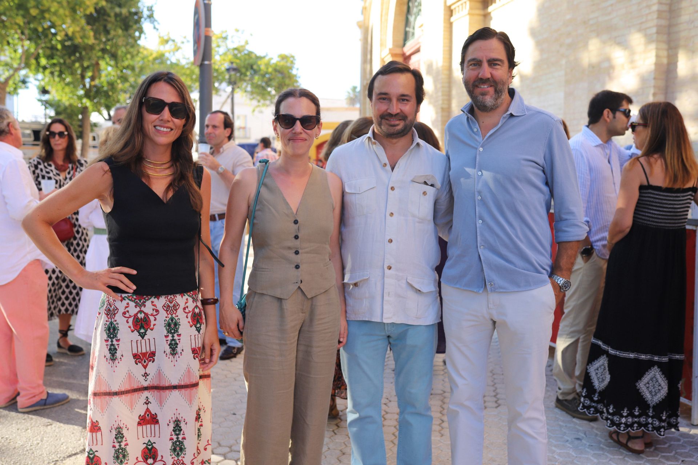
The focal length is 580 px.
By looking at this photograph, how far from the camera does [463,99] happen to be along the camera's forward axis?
11414 millimetres

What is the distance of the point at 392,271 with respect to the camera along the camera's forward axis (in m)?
3.02

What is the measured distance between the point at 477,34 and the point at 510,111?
0.44 m

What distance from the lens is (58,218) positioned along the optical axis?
8.86 ft

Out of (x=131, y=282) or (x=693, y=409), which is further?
(x=693, y=409)

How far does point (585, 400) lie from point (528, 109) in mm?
2426

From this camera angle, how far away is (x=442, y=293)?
124 inches

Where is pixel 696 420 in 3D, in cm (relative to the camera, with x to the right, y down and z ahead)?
(256, 138, 430)

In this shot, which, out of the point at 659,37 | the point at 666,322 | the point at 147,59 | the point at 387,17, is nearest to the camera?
the point at 666,322

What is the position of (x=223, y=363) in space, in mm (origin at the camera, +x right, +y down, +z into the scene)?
(-1244, 1302, 5789)

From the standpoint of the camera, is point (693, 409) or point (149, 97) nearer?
point (149, 97)

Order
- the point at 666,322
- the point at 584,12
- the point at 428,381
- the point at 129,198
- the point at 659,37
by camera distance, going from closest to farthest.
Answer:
the point at 129,198, the point at 428,381, the point at 666,322, the point at 659,37, the point at 584,12

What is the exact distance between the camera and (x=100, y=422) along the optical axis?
8.44ft

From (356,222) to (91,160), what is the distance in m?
1.34

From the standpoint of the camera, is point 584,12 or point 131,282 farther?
point 584,12

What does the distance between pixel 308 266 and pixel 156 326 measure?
0.76 metres

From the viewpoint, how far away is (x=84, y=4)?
1623cm

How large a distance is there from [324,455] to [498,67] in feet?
8.73

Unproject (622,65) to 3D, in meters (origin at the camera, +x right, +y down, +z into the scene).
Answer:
(3.23, -1.97, 6.89)

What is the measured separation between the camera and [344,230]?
10.4 feet

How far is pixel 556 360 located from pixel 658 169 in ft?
5.63

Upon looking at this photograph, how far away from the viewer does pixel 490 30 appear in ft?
9.86

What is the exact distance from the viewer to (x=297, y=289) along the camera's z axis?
284 cm
